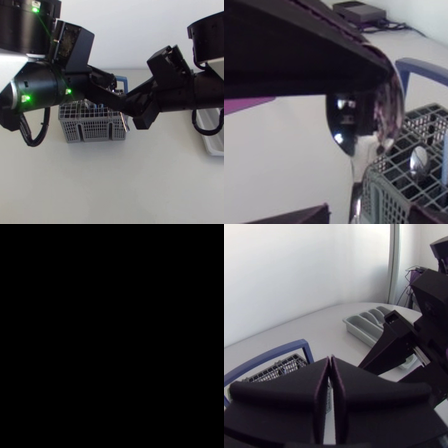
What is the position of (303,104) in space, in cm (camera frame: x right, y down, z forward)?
(-7.2, -1.7, 63.0)

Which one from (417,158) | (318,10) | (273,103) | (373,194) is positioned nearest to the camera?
(318,10)

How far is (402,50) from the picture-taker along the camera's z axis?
0.836 meters

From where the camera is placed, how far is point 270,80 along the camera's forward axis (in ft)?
0.312

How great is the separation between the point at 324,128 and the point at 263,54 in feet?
1.528

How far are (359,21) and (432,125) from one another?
76.5 cm

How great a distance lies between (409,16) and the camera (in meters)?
0.994

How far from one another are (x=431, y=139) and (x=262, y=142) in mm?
333

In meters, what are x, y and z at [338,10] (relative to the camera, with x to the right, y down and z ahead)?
(0.002, -0.426, 1.145)

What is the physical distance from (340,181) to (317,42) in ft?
1.222

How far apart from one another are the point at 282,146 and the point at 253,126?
10.1cm

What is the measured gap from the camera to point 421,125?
13.54 inches

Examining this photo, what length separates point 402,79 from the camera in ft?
1.017

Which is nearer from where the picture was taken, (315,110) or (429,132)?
(429,132)

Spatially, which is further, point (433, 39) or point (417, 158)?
point (433, 39)

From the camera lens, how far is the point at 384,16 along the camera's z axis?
3.455 feet

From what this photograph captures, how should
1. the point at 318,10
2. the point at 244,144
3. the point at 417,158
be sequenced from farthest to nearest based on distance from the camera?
the point at 244,144 → the point at 417,158 → the point at 318,10

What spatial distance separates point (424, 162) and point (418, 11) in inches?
32.25

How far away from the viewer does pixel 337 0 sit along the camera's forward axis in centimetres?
148.5

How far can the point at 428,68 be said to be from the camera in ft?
0.863

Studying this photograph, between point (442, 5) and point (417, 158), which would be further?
point (442, 5)

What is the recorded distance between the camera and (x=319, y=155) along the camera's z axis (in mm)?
490

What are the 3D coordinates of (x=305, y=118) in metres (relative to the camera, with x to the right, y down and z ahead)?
(-0.062, 0.012, 0.585)
